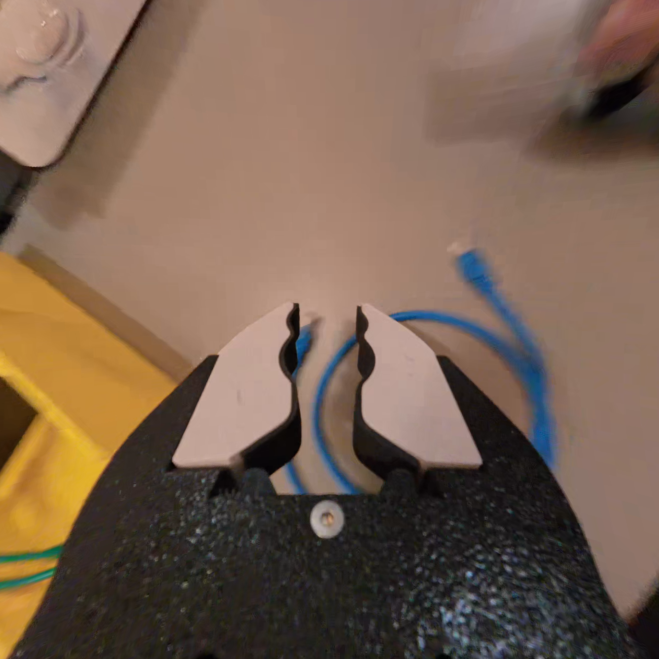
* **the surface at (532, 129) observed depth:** 19 centimetres
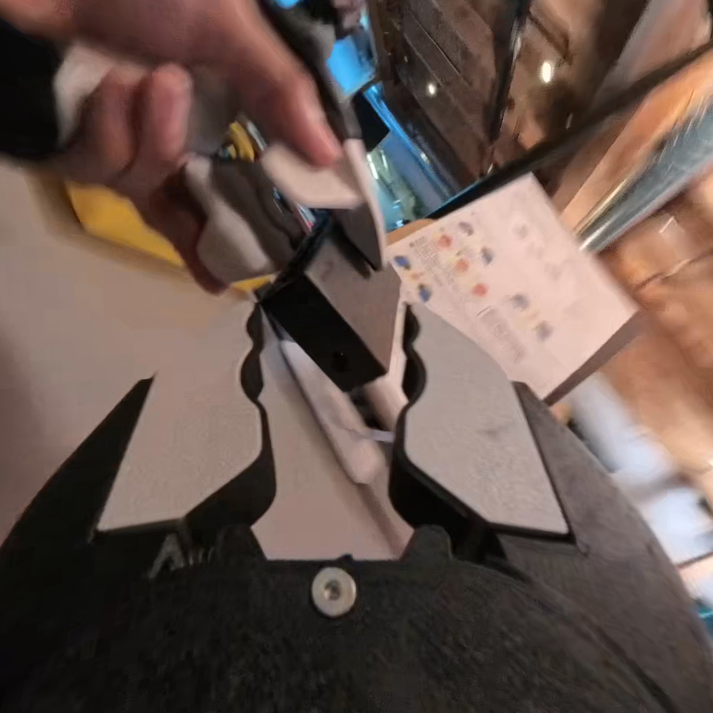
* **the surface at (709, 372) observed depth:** 472 centimetres
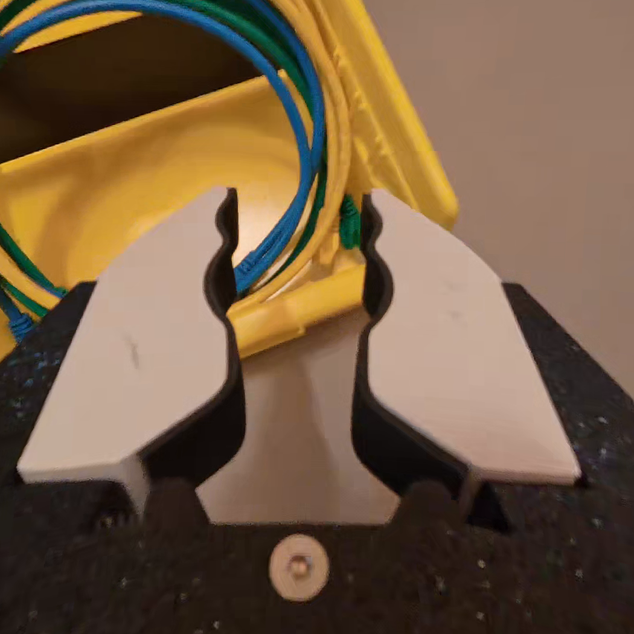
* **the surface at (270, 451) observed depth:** 26 centimetres
